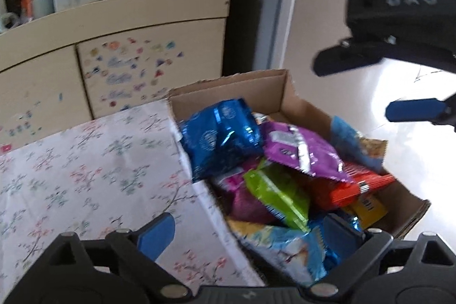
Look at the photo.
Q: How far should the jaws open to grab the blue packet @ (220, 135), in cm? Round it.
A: Approximately 7 centimeters.
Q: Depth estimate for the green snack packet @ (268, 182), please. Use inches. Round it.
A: About 8 inches from the camera.
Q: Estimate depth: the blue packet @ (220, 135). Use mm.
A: Looks like 234 millimeters.
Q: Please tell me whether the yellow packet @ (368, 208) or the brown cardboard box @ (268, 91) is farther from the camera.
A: The brown cardboard box, by depth.
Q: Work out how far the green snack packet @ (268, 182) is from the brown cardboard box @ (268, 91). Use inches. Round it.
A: Straight line: 9 inches.
